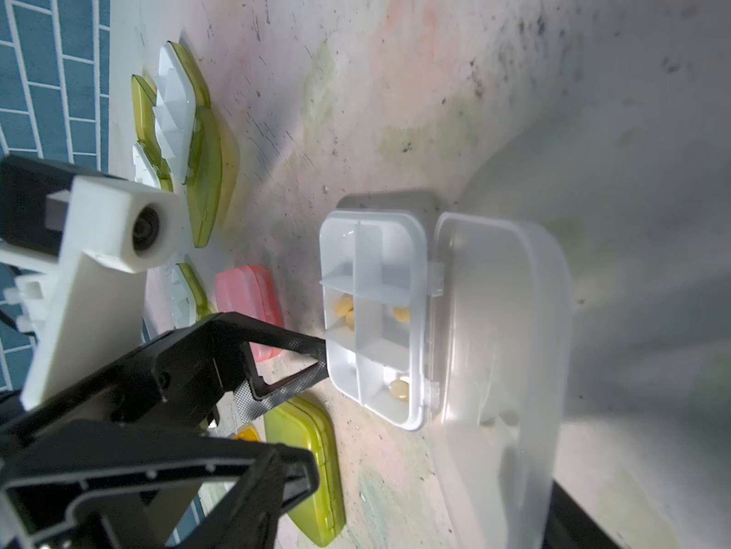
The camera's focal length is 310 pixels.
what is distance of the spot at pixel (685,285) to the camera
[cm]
7.7

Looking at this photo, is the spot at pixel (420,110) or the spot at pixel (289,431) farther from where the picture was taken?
spot at pixel (289,431)

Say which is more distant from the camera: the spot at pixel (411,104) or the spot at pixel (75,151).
spot at pixel (75,151)

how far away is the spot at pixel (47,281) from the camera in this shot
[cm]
13.5

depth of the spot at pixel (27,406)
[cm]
12.1

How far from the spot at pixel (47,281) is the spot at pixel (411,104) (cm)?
16.5

